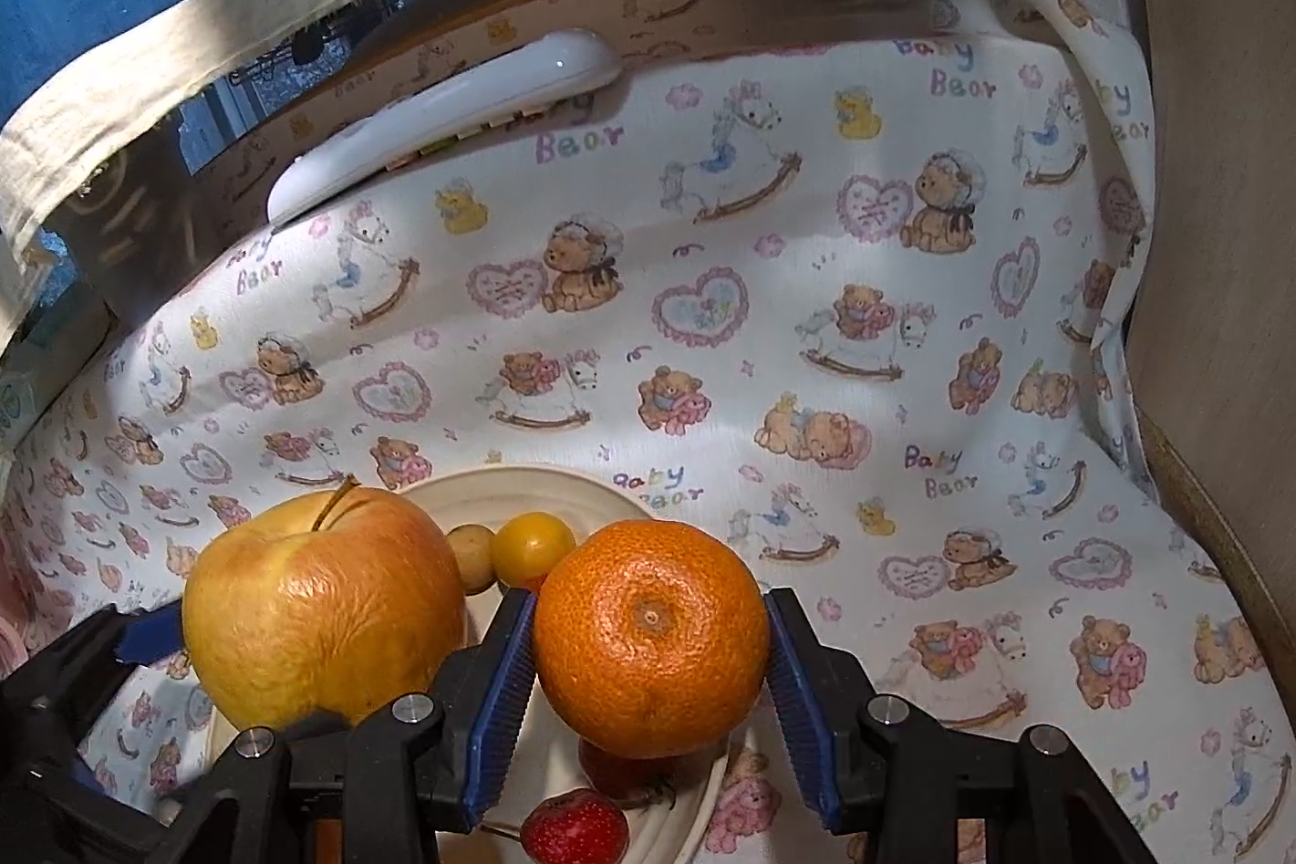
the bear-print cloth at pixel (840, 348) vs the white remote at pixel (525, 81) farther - the bear-print cloth
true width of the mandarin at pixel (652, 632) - 46 mm
